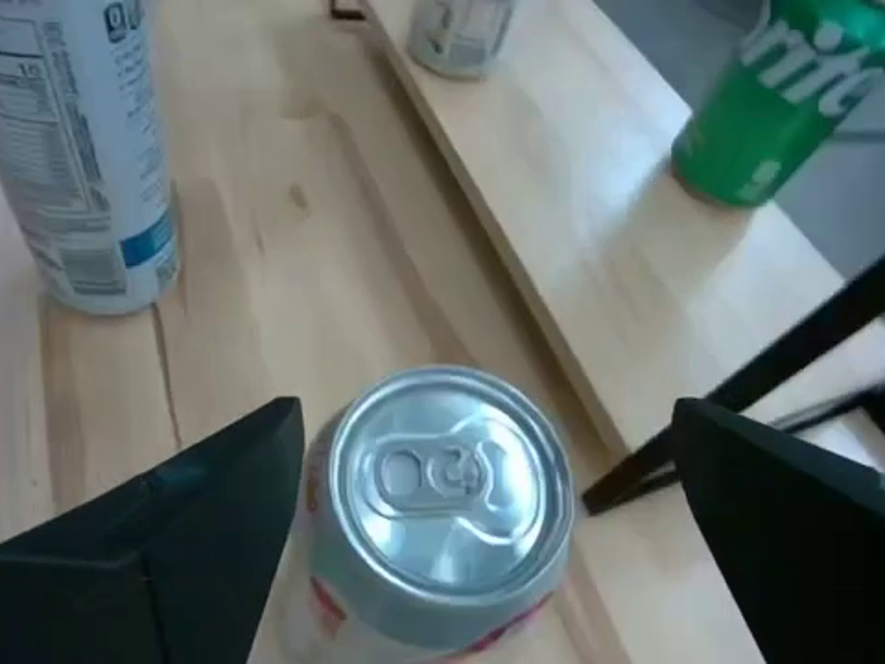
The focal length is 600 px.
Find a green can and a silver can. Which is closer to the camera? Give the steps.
Green can: pixel (825, 47), depth ≈ 26.5 cm
Silver can: pixel (472, 39), depth ≈ 33.4 cm
Comparison: 26.5 < 33.4
Closer to the camera: green can
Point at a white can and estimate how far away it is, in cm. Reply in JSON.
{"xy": [47, 56], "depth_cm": 16.7}
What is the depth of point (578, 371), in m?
0.257
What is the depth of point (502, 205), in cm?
30.1
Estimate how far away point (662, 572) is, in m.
0.258
